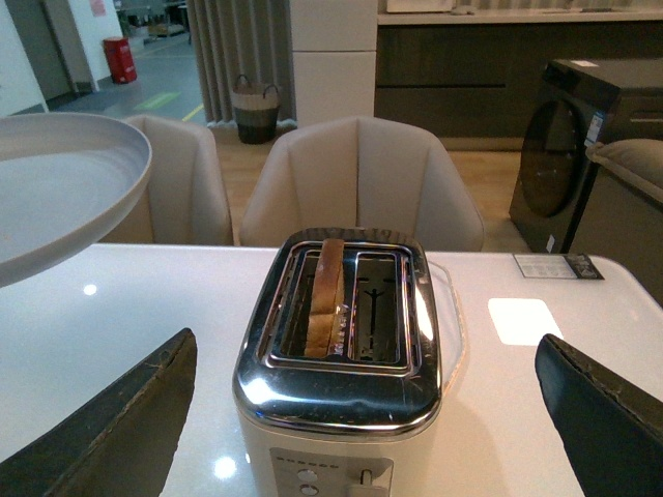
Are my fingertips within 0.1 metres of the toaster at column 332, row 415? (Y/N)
N
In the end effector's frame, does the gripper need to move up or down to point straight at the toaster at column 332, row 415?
down
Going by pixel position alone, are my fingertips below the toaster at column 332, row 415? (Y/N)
N
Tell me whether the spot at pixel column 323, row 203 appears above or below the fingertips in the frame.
above
